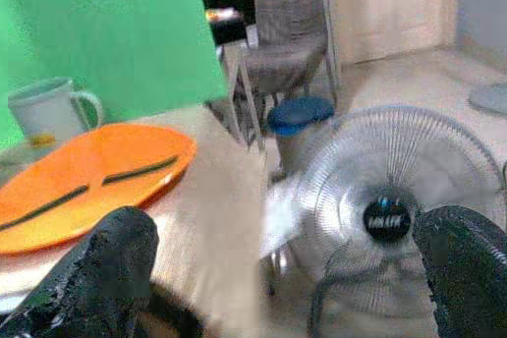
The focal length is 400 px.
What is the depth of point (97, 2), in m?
0.47
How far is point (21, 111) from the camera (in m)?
0.46
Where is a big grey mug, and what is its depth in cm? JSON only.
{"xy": [46, 108], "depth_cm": 46.0}
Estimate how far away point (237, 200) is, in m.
0.37
